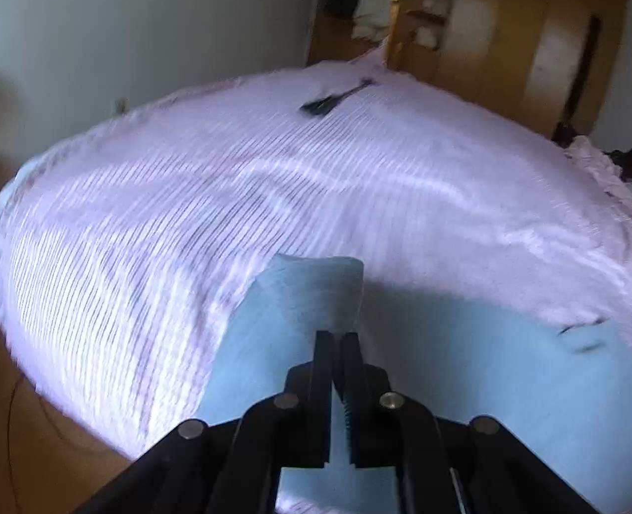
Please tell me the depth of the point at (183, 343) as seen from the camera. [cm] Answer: 18.8 cm
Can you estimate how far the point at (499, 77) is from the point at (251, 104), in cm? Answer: 251.8 cm
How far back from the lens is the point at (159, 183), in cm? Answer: 28.7 cm
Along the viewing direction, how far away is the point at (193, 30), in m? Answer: 1.402 m
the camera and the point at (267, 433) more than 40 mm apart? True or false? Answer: true
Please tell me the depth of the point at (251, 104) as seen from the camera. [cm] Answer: 51.4 cm
